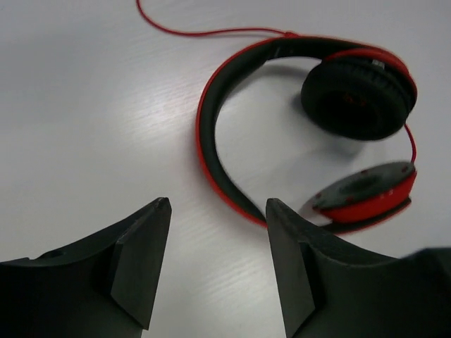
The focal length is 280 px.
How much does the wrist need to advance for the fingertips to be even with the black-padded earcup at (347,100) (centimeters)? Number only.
11.7
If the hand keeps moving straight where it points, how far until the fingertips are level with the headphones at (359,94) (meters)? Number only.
0.095
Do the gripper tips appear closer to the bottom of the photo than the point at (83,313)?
no
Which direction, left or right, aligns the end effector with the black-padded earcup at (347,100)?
right
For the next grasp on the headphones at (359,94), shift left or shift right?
right
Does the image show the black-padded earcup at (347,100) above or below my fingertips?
above
